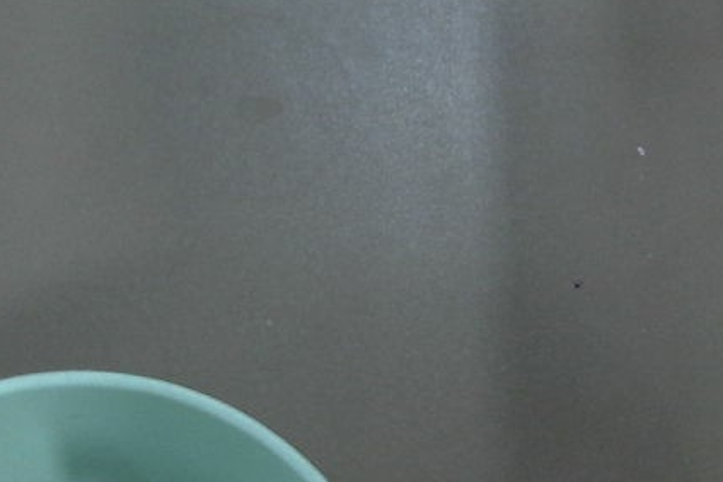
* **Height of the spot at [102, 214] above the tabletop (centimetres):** 0.0
